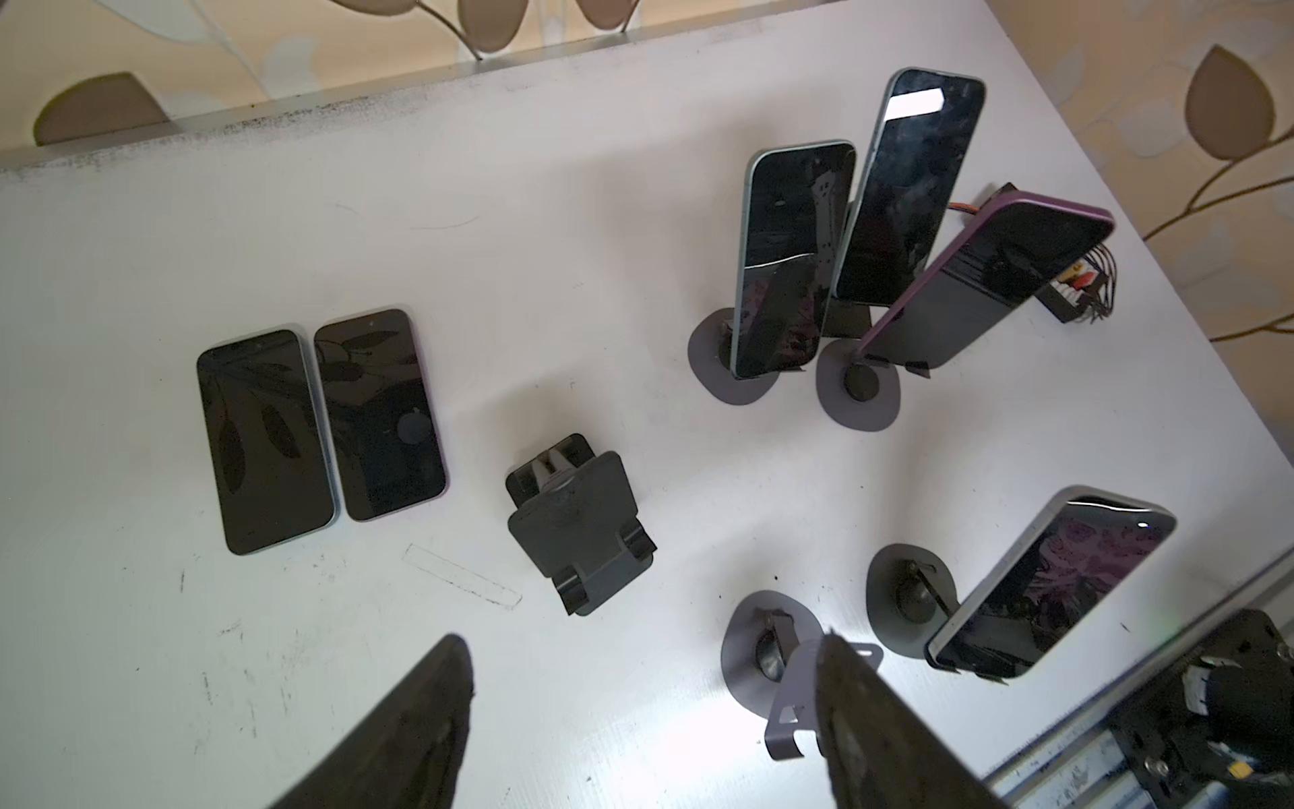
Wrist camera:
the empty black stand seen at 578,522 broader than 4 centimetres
yes
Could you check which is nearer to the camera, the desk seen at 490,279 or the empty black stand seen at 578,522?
the empty black stand
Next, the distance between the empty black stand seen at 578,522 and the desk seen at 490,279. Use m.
0.231 metres
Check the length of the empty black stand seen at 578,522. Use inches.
4.3 inches
